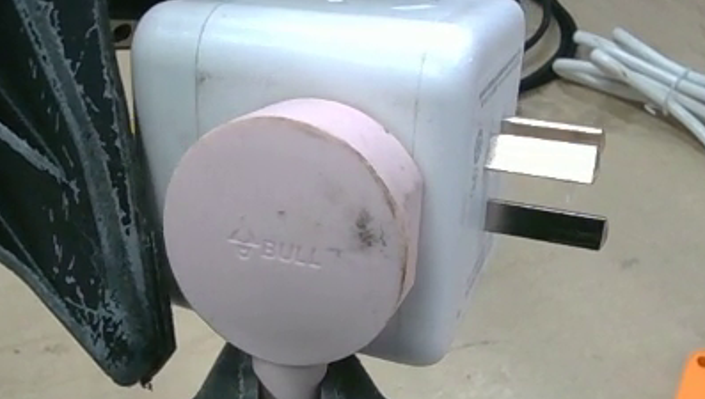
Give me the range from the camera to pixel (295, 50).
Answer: 0.109 m
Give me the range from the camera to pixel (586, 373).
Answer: 0.364 m
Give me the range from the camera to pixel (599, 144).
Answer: 0.135 m
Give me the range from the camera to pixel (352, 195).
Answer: 0.099 m
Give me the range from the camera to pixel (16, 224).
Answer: 0.130 m
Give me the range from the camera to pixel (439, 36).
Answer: 0.108 m
